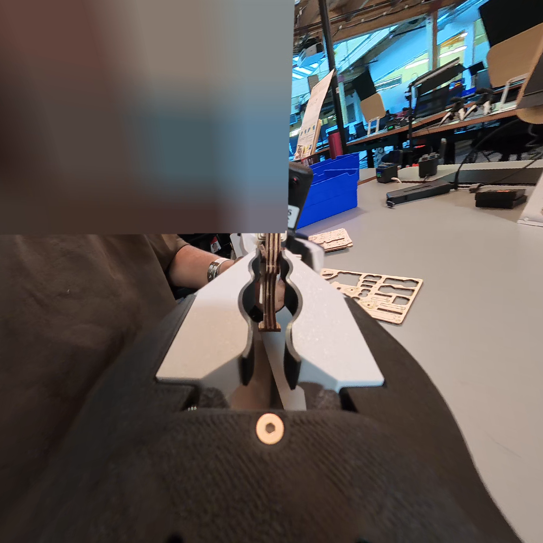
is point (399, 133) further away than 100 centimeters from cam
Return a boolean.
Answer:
True
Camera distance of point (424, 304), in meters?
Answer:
Approx. 0.26 meters
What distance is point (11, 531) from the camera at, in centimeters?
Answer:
Approx. 12 centimeters
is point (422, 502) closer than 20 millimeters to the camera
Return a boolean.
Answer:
False
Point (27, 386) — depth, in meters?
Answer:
Approx. 0.15 meters
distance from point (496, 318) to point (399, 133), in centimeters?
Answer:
Approx. 265 centimeters
